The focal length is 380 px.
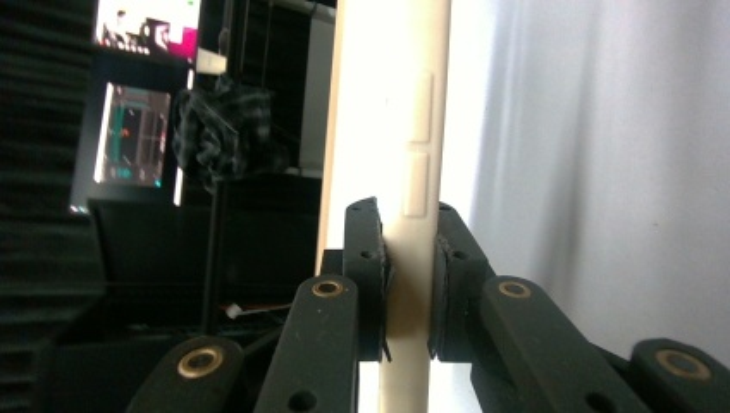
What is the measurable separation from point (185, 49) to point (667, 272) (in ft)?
6.142

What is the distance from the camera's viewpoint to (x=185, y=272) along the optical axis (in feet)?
5.451

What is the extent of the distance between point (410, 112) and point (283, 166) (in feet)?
4.075

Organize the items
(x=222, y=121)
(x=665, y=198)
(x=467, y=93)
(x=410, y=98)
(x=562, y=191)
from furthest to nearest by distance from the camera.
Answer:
(x=222, y=121) → (x=467, y=93) → (x=562, y=191) → (x=665, y=198) → (x=410, y=98)

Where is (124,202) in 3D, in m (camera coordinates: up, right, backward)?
(0.020, -1.018, -1.572)

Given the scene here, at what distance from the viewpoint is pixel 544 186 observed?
17.0 cm

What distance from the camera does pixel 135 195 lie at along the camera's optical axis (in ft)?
5.339

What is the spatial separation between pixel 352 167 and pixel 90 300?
2.004 meters

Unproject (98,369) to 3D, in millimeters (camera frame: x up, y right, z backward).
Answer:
(-394, -647, -900)

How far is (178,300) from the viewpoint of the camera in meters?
1.671

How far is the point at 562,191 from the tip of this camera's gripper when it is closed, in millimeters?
91

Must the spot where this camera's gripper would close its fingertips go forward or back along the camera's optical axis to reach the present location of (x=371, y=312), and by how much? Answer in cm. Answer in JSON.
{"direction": "back", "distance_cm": 3.3}

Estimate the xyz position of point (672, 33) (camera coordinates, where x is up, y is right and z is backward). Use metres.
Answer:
(0.060, 0.107, -0.129)

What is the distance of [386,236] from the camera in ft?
0.283

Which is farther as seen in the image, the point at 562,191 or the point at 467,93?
the point at 467,93

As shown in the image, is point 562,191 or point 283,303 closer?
point 562,191

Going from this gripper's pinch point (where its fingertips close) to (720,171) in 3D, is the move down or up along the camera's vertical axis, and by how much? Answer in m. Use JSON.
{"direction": "up", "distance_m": 0.018}

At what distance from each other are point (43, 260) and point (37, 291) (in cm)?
14.9

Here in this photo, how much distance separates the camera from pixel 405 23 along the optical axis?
0.254 ft

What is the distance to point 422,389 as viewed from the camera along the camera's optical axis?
0.298 feet

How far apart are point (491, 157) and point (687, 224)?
0.311 feet

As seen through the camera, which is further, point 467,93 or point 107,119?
point 107,119

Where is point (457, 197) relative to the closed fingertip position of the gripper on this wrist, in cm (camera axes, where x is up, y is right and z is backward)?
(1.3, 4.5, -11.0)

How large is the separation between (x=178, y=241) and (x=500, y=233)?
1704mm

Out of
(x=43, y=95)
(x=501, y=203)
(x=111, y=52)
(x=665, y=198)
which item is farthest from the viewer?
(x=43, y=95)

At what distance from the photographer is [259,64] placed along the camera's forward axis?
6.108 feet

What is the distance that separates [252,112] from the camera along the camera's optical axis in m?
1.132
